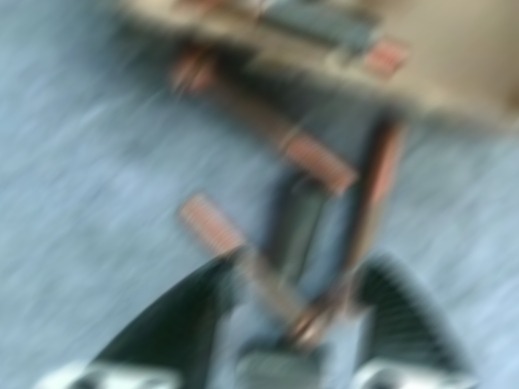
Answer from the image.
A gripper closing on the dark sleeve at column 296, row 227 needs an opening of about 1.8 centimetres.
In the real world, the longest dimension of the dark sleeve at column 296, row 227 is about 3.8 centimetres.
